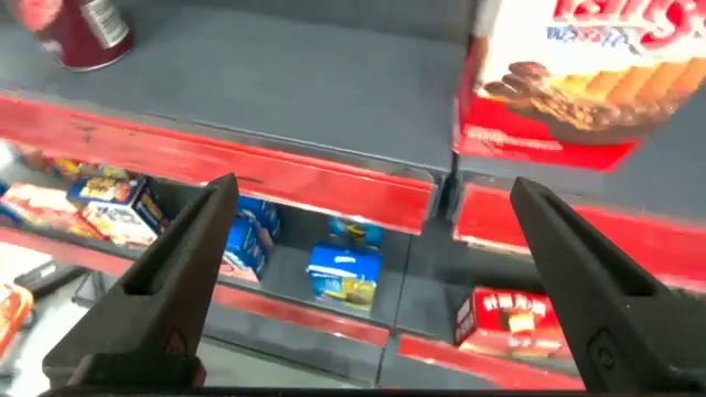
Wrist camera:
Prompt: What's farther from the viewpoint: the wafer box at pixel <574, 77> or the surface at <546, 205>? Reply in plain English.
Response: Of the pair the wafer box at pixel <574, 77> and the surface at <546, 205>, the one farther out is the wafer box at pixel <574, 77>.

